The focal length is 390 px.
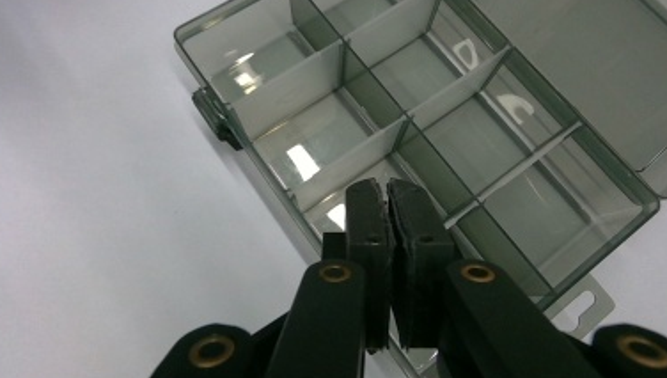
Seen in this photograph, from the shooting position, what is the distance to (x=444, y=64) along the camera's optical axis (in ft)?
0.724

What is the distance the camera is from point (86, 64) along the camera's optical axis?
222 mm

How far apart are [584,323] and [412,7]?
163 mm

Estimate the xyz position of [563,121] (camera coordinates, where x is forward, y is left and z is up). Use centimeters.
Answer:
(17.7, -10.9, 3.2)

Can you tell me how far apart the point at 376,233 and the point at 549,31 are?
0.217m

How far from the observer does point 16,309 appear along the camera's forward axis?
18.5cm

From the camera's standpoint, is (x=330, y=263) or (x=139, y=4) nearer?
(x=330, y=263)

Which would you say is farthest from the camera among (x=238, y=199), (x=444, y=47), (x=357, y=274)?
(x=444, y=47)

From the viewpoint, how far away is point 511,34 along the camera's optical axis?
225 mm

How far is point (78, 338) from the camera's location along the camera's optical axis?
0.182 metres

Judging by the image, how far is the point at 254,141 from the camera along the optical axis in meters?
0.208

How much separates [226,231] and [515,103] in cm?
17.2

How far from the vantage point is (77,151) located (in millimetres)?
207

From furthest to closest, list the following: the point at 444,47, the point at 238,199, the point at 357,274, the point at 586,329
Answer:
the point at 444,47, the point at 238,199, the point at 586,329, the point at 357,274

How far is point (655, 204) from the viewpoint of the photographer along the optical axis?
0.159 metres

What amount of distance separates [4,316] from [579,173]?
294 millimetres

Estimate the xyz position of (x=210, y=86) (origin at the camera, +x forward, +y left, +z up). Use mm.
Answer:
(172, 54, 46)

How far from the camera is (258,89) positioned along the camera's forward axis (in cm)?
17.3

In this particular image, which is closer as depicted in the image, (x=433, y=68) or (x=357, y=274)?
(x=357, y=274)

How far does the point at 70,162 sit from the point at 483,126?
0.727 feet

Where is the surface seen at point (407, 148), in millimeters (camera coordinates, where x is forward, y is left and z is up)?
(188, -36, 20)

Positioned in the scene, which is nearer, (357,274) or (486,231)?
(357,274)

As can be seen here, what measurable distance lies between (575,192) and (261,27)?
7.50 inches
